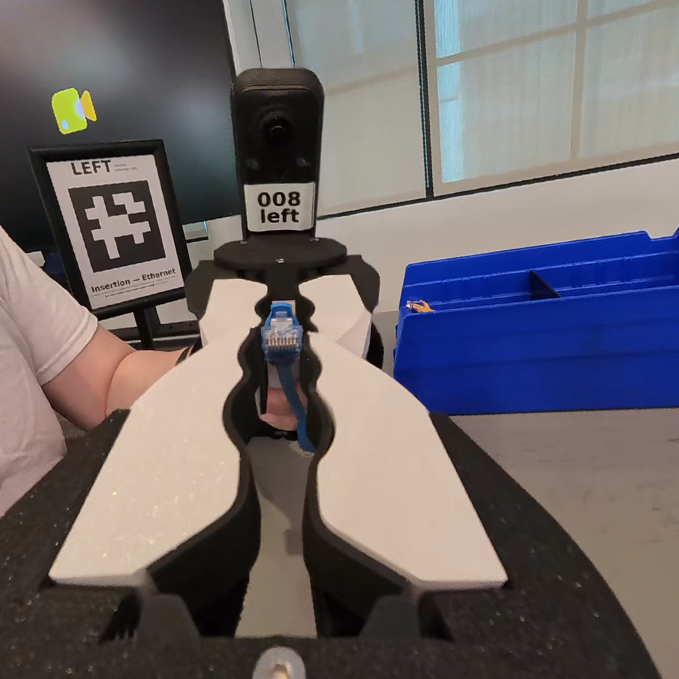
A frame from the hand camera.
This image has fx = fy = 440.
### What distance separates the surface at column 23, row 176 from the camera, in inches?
Roughly 65.2 inches.

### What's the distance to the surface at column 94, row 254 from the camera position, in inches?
Roughly 31.0 inches.

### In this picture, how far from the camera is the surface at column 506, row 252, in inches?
Roughly 21.3 inches.

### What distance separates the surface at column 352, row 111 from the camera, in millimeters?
Roughly 2777 millimeters.

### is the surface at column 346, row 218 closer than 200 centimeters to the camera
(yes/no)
No.

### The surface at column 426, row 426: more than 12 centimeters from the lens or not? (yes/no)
No.

